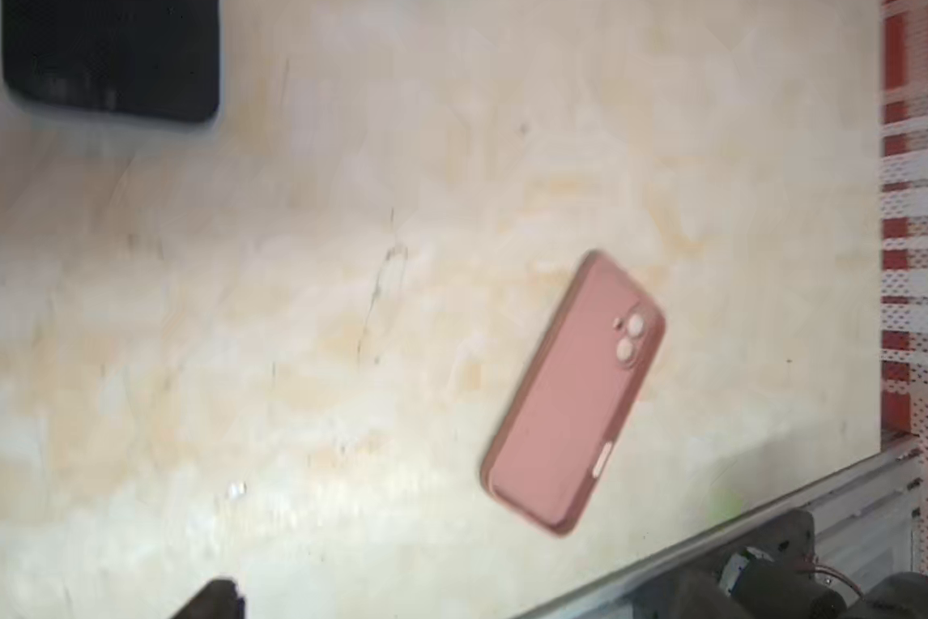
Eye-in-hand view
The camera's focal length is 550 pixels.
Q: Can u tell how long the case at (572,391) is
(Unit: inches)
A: Around 5.9 inches, longest side.
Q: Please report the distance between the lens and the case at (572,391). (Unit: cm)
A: Approximately 32.7 centimeters.
